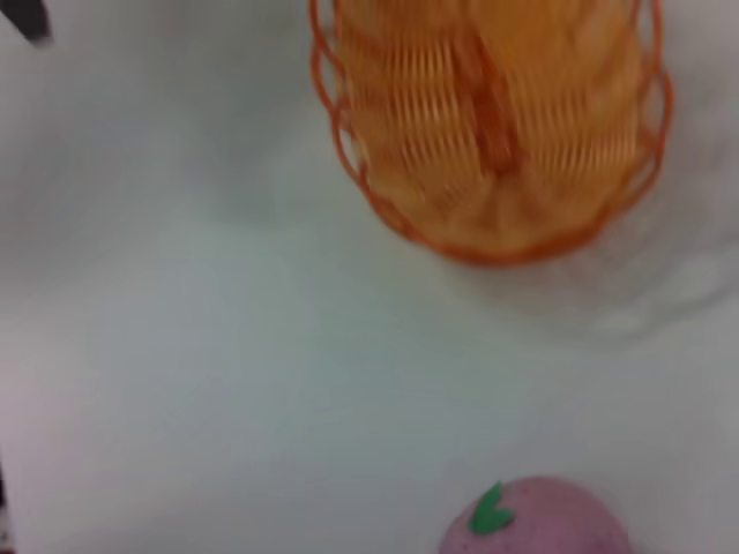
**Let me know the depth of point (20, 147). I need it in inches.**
Approximately 15.0 in.

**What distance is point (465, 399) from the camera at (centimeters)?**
That's 27.9 cm.

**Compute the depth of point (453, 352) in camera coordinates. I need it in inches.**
Estimated at 11.3 in.

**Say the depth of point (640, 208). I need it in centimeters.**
About 29.2 cm.

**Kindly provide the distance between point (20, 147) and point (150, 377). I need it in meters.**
That's roughly 0.163 m.

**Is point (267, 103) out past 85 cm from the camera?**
no

